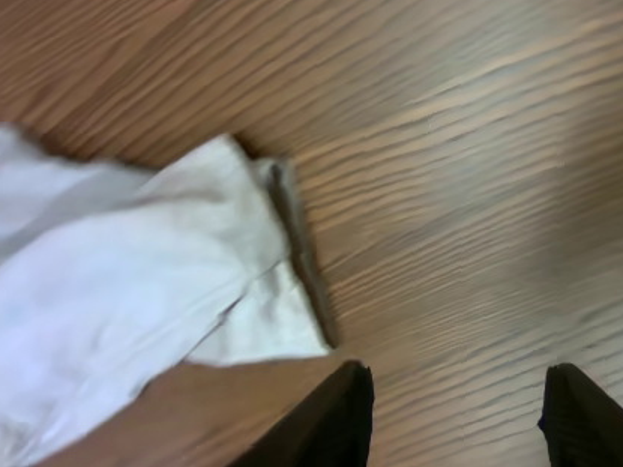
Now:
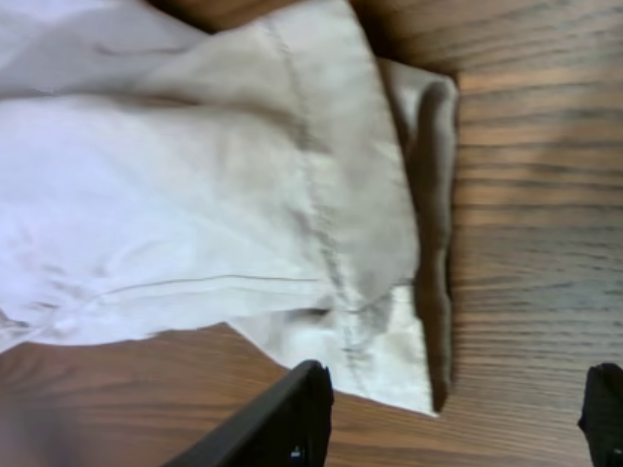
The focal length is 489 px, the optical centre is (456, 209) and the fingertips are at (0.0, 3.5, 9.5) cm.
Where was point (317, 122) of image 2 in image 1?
[224, 193]
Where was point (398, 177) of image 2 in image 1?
[268, 205]
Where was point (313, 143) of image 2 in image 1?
[223, 204]
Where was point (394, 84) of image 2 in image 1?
[259, 167]
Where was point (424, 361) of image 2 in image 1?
[308, 309]
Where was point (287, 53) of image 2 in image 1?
[200, 166]
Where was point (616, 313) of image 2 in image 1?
[399, 252]
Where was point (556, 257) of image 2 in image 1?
[360, 234]
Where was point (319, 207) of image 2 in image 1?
[228, 228]
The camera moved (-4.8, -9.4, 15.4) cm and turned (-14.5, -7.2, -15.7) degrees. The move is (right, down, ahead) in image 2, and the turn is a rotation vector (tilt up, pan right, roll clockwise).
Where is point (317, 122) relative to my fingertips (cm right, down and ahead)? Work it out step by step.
Match in image 1: (224, 193)
Lens distortion: small
Corrected for the turn = (224, 193) rotated by (14.5, 7.2, 15.7) degrees = (314, 15)
Shift in y = 15 − 122 = -107 px
Pixels from centre = 15 − 209 = -194 px
Depth = (focal length × move down − pixels from centre × move ahead) ÷ shift = (489 × (-9.4) − (-194) × 15.4) ÷ (-107) = (-4596.6 − (-2987.6)) ÷ (-107) = -1609 ÷ (-107) = 15.0 cm
Right of the camera = (x − centre x) × depth ÷ focal length = (317 − 456) × 15.0 ÷ 489 = -4.3 cm
Down from the camera = (y − centre y) × depth ÷ focal length = (122 − 209) × 15.0 ÷ 489 = -2.7 cm
Offset = (right, down, depth) − fingertips = (-4.3, -2.7, 15.0) − (0.0, 3.5, 9.5) = (-4.3, -6.2, 5.5) cm
Is that point where the fingertips would close? no
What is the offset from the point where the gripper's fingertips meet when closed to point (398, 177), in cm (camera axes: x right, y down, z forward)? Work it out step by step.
Match in image 1: (268, 205)
Lens distortion: small
Corrected for the turn = (268, 205) rotated by (14.5, 7.2, 15.7) degrees = (353, 39)
Shift in y = 39 − 177 = -138 px
Pixels from centre = 39 − 209 = -170 px
Depth = (focal length × move down − pixels from centre × move ahead) ÷ shift = (489 × (-9.4) − (-170) × 15.4) ÷ (-138) = (-4596.6 − (-2618)) ÷ (-138) = -1978.6 ÷ (-138) = 14.3 cm
Right of the camera = (x − centre x) × depth ÷ focal length = (398 − 456) × 14.3 ÷ 489 = -1.7 cm
Down from the camera = (y − centre y) × depth ÷ focal length = (177 − 209) × 14.3 ÷ 489 = -0.9 cm
Offset = (right, down, depth) − fingertips = (-1.7, -0.9, 14.3) − (0.0, 3.5, 9.5) = (-1.7, -4.4, 4.8) cm
Is that point where the fingertips would close? no
